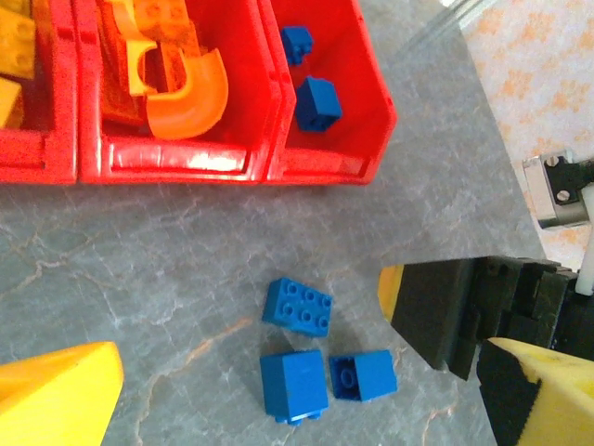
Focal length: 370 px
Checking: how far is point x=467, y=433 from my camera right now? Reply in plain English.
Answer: Its depth is about 13.8 inches.
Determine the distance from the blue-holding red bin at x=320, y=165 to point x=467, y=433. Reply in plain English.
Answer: About 11.6 inches apart.
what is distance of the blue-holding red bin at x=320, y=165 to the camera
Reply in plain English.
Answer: Maybe 11.9 inches.
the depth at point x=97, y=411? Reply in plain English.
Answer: About 3.3 inches.
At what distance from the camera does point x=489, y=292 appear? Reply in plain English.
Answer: About 6.9 inches.
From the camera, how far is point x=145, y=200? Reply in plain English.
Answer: It's about 10.0 inches away.
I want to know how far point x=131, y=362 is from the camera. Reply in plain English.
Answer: Around 8.5 inches.
